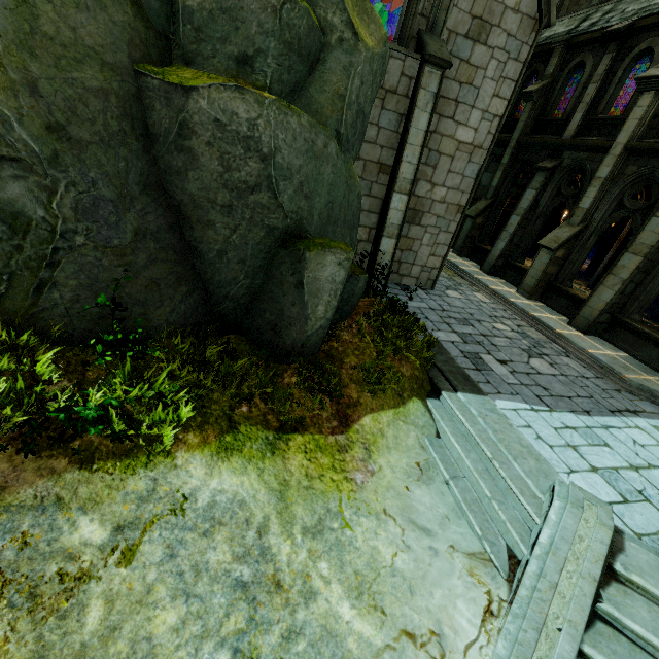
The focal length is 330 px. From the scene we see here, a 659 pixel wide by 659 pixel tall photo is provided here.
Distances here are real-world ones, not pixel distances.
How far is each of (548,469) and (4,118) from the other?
27.1 feet

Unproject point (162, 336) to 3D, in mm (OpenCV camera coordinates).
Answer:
(-2648, 106, 5215)

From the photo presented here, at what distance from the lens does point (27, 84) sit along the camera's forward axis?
11.7 feet

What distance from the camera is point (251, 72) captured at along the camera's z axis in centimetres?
487

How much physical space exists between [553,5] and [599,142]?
5.01 meters

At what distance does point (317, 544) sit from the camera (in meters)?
4.03

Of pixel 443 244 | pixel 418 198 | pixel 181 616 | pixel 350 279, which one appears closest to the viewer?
pixel 181 616

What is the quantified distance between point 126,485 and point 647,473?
800cm

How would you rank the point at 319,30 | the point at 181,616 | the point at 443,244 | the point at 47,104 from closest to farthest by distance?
the point at 181,616, the point at 47,104, the point at 319,30, the point at 443,244

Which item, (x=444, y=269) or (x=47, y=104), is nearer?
(x=47, y=104)

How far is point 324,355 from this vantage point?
20.3ft

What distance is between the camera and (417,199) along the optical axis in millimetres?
10203

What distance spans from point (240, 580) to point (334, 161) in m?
6.27

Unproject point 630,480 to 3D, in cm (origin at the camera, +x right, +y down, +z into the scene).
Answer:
(495, 248, 542)

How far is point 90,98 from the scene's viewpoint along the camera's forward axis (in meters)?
4.06

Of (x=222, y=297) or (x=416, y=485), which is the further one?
(x=222, y=297)

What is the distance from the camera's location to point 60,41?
381 cm

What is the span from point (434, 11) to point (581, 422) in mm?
9971

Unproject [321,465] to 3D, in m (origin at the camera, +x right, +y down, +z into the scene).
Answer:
(-0.11, 2.03, 4.90)

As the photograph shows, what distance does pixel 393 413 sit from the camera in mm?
5984

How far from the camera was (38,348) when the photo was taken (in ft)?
12.3

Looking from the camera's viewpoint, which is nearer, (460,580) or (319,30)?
(460,580)

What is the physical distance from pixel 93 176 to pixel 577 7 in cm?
2070
